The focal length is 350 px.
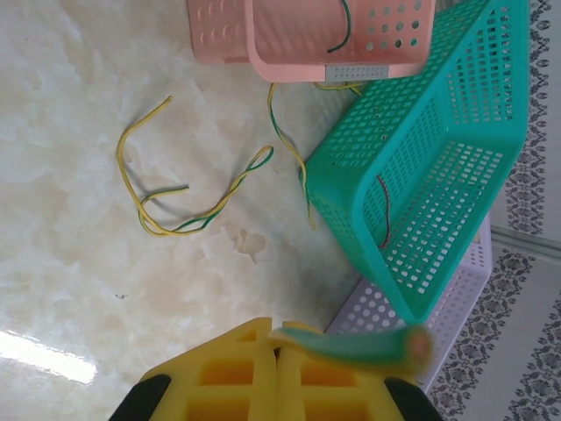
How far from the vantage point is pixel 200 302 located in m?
0.321

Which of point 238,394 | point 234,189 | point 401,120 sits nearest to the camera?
point 238,394

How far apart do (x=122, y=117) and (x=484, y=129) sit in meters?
0.513

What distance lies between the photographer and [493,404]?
0.696 metres

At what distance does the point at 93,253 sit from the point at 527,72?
0.530 meters

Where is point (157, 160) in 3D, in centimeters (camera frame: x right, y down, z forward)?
(-8.9, -4.0, 26.1)

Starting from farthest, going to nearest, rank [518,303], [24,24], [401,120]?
[518,303] → [401,120] → [24,24]

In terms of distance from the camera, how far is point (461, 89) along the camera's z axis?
1.596 feet

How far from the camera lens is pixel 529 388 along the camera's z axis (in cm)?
68.4

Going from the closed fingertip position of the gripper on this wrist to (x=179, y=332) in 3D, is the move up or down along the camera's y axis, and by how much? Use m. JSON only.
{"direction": "down", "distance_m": 0.075}

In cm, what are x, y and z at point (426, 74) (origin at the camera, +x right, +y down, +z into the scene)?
(14.0, -12.9, 31.6)

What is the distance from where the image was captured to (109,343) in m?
0.272

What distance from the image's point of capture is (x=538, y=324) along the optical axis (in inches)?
28.96

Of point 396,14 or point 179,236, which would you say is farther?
point 396,14

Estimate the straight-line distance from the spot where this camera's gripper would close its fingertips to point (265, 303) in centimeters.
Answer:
29.5

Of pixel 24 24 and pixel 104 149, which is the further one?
pixel 104 149

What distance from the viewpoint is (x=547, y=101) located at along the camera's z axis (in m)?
0.537

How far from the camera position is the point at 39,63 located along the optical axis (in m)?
0.200

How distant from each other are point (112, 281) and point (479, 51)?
0.494 meters

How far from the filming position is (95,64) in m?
0.218

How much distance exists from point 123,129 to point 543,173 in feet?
2.447

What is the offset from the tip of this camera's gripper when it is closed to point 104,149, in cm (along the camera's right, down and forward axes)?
(-11.7, -7.8, 14.1)

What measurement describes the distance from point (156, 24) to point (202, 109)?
6.6 centimetres

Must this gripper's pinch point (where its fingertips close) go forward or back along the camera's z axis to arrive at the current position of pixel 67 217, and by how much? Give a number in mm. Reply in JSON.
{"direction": "forward", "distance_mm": 136}

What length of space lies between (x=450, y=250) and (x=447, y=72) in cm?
23.7

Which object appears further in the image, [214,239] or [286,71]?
[214,239]

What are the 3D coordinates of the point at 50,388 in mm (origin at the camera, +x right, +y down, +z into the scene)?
(-165, 128, 251)
